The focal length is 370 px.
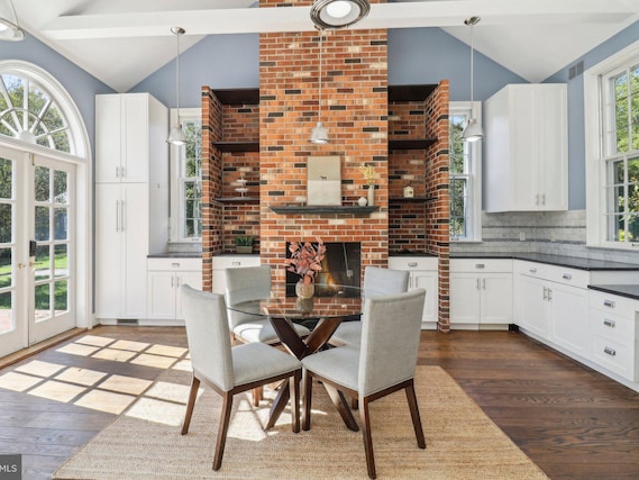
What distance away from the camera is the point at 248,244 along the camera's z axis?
4.89 meters

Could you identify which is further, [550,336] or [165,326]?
[165,326]

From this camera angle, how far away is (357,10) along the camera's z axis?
211cm

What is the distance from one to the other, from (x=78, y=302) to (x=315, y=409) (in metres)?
3.50

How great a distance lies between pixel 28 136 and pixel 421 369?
444cm

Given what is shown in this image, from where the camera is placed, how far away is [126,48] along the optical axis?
4424 mm

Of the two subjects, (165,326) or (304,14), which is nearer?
(304,14)

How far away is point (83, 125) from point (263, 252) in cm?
261

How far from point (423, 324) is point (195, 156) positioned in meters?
3.82

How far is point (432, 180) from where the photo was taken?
186 inches

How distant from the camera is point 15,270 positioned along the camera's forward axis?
3.55 metres

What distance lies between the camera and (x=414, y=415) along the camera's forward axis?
215 cm

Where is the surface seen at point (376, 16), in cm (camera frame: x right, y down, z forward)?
(53, -207, 351)

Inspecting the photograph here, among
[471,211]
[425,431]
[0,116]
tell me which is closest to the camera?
[425,431]

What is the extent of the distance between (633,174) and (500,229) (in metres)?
1.57

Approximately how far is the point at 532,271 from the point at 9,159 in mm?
5468

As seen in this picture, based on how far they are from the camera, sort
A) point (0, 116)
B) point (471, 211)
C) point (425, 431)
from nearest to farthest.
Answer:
1. point (425, 431)
2. point (0, 116)
3. point (471, 211)

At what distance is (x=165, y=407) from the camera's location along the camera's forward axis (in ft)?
8.44

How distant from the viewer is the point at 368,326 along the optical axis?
1.90 m

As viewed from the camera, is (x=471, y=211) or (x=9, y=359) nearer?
(x=9, y=359)

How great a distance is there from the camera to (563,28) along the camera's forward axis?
410 cm

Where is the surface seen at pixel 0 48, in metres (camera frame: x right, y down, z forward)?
(-2.83, -1.70, 3.21)

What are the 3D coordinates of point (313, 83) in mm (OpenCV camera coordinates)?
(-70, -1827, 4388)
